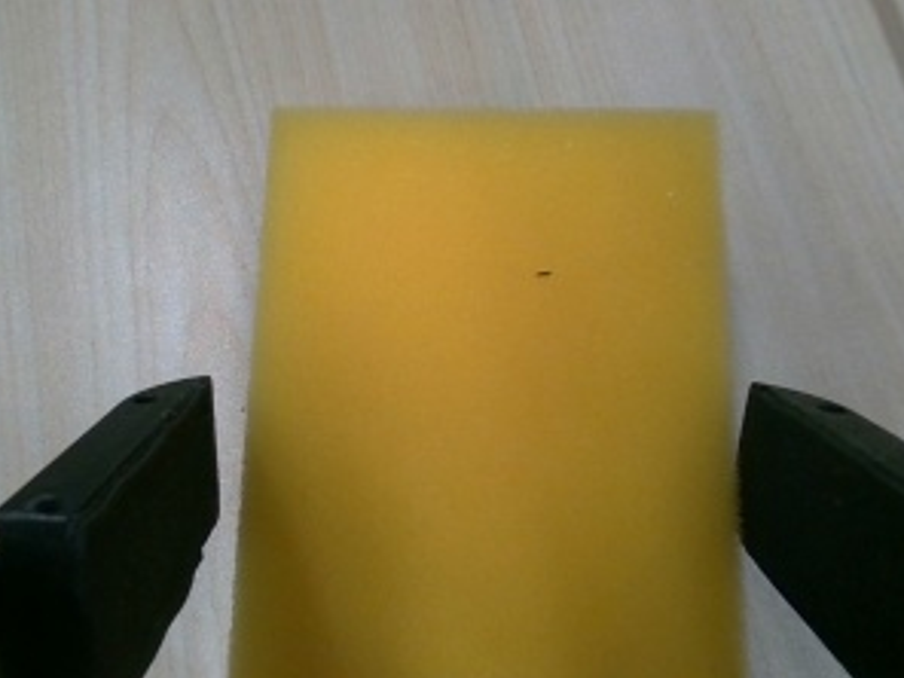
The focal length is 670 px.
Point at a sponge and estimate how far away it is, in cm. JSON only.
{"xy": [496, 422], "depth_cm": 9.3}
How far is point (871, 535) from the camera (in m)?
0.066
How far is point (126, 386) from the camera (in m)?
0.133
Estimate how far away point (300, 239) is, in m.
0.100
